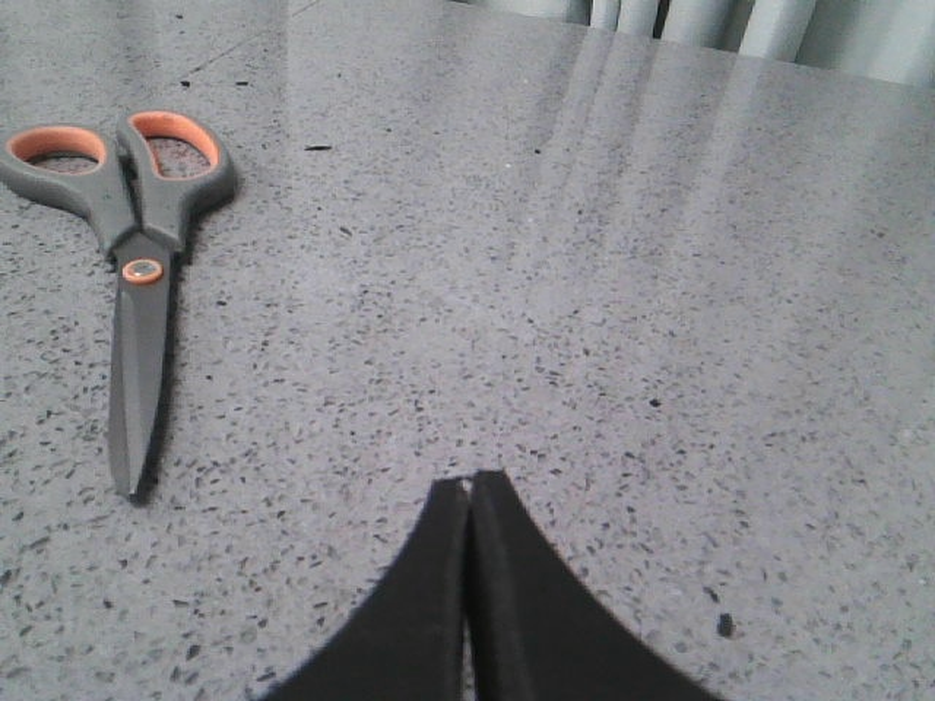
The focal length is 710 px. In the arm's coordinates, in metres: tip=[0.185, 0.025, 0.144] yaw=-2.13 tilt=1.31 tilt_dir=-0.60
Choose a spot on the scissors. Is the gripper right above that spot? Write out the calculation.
Scissors: pixel (143, 244)
Spot straight below the gripper: (457, 662)
Gap right in the picture ≈ -0.099 m
Gap up in the picture ≈ 0.127 m
Picture right, in the arm's axes = (cos(yaw), sin(yaw)) = (cos(-2.13), sin(-2.13)) = (-0.531, -0.848)
Picture up, in the arm's axes = (-sin(yaw), cos(yaw)) = (0.848, -0.531)
Move = gap right × picture right + gap up × picture up = -0.099 × (-0.531, -0.848) + 0.127 × (0.848, -0.531) = (0.160, 0.017) m
Goal = tip + move = (0.185, 0.025) + (0.160, 0.017) = (0.345, 0.042) m
Length of the move = √(0.160² + 0.017²) = 0.161 m
Lined up (within 0.02 m)? 0.161 ≥ 0.02, so no
